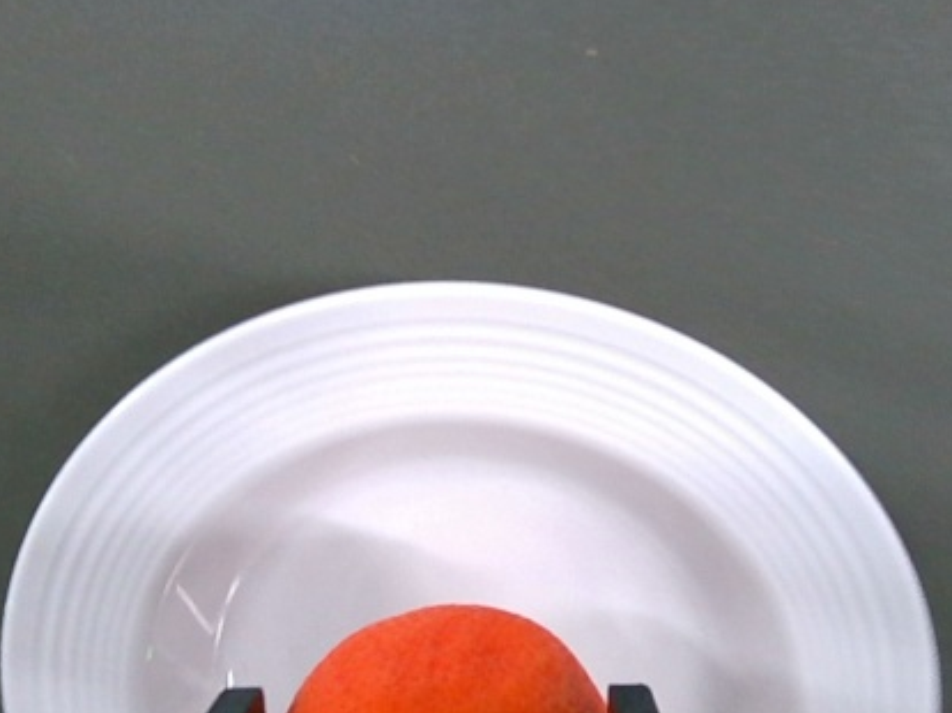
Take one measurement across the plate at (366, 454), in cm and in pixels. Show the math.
True size ≈ 20.2 cm
Edge pixels: (18, 553), (910, 564)
Size in the image = √((910 - 18)² + (564 - 553)²) = 892 px
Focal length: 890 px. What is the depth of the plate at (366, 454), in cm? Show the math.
Distance from the camera = focal length × true size / size in the image = 890 × 20.2 / 892 = 20.2 cm
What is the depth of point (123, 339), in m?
0.221
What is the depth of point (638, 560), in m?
0.219
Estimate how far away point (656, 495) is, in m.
0.208
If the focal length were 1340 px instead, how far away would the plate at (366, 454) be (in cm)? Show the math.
Distance from the camera = focal length × true size / size in the image = 1340 × 20.2 / 892 = 30.3 cm
